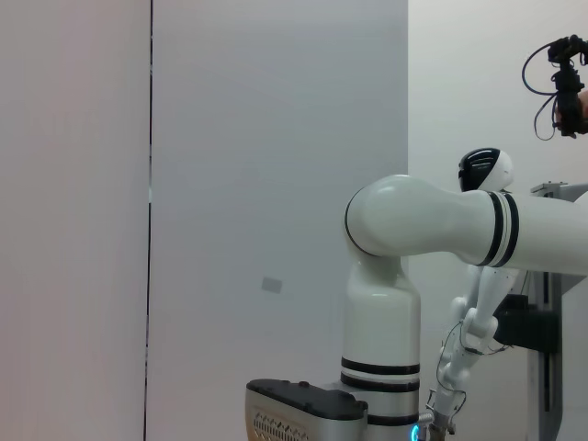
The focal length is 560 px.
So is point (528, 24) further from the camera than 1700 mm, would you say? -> Yes.
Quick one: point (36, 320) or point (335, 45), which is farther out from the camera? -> Point (335, 45).
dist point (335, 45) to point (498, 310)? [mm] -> 1402 mm.
